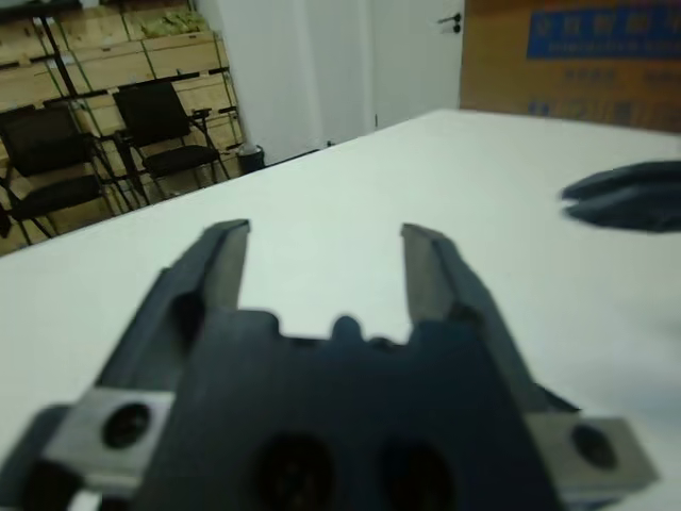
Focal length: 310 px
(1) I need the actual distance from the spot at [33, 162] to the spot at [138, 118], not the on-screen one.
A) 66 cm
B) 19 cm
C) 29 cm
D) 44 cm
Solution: A) 66 cm
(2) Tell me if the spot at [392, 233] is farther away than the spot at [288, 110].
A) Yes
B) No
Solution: B) No
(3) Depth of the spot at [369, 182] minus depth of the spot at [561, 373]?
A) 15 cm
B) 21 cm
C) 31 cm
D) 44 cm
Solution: C) 31 cm
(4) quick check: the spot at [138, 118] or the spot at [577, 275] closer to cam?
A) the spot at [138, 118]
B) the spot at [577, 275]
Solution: B) the spot at [577, 275]
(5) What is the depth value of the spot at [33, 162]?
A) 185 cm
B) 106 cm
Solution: A) 185 cm
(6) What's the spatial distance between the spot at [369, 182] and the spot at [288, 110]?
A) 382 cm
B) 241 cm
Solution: B) 241 cm
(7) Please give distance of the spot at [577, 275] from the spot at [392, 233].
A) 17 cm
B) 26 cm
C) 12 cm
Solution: A) 17 cm
